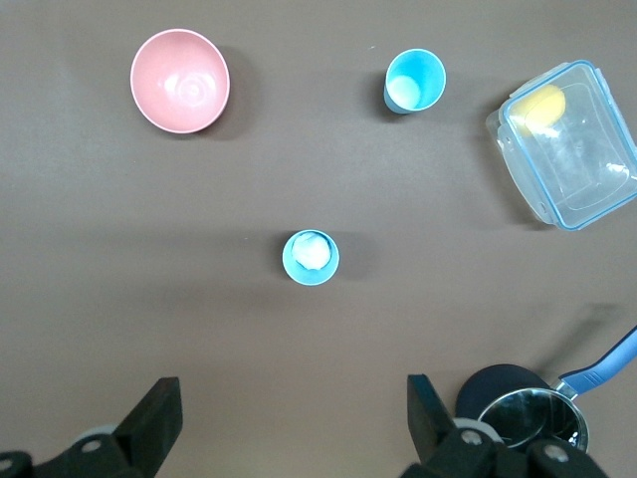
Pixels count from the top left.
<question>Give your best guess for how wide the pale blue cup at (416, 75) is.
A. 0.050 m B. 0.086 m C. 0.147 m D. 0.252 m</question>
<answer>B</answer>
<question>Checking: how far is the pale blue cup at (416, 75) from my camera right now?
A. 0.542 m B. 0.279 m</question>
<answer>A</answer>
